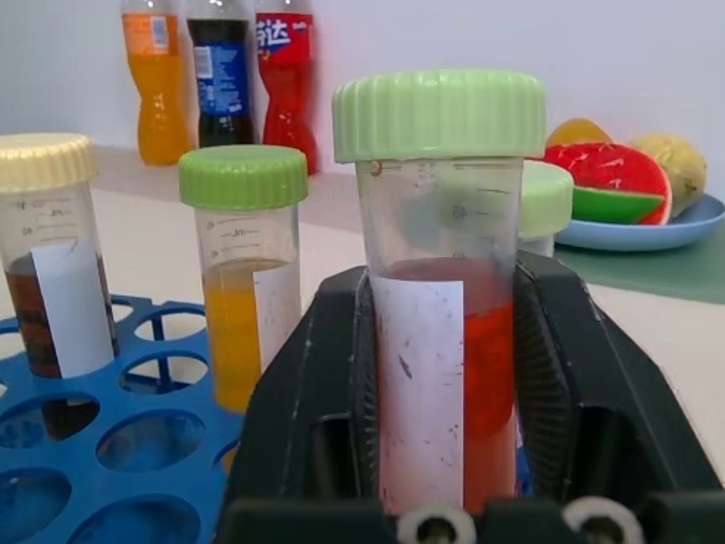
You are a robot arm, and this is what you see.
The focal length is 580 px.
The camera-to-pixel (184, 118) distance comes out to 0.75 m.
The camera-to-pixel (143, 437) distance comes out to 0.18 m.
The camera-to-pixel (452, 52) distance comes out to 0.61 m.
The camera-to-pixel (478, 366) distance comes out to 0.09 m.
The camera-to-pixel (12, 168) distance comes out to 0.16 m.
